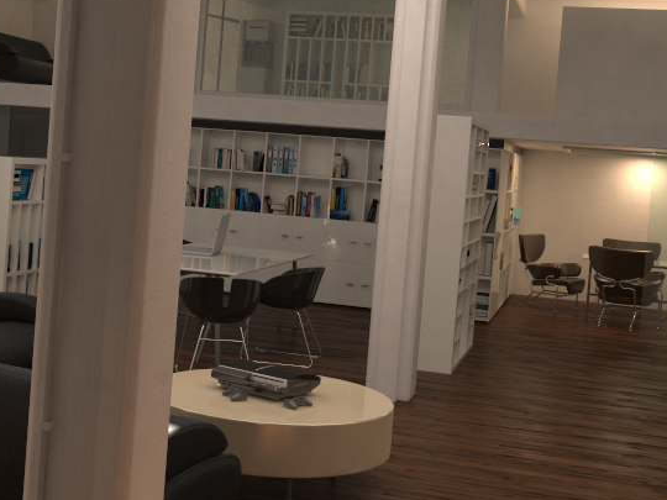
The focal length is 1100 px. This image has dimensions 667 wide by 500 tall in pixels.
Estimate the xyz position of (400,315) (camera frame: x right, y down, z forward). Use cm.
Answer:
(60, 59, 998)

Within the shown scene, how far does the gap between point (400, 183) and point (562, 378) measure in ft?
11.1

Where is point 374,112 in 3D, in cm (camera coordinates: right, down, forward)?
(59, -195, 1552)

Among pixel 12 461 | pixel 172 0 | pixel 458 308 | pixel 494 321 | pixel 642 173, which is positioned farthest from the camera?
pixel 642 173

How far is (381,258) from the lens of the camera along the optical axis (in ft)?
33.0

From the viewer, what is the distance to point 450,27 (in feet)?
53.4

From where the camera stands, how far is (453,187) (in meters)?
11.5

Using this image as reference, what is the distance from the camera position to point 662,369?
13090mm

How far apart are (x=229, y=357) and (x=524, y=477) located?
4366 mm

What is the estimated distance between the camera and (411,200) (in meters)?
9.93

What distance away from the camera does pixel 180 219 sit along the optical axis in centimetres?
408

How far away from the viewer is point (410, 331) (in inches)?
395

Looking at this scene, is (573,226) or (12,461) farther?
(573,226)

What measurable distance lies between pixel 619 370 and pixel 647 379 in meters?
0.46

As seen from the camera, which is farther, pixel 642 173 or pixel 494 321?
pixel 642 173

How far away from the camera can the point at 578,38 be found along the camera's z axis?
1622 centimetres

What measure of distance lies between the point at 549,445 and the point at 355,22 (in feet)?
30.4

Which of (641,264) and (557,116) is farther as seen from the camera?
(641,264)

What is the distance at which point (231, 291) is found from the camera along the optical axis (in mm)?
9966

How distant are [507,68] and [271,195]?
223 inches

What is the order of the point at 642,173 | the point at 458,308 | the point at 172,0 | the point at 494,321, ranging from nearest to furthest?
the point at 172,0
the point at 458,308
the point at 494,321
the point at 642,173

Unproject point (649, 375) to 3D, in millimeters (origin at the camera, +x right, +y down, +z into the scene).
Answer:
(3537, 1405, 12585)

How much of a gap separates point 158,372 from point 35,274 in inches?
355
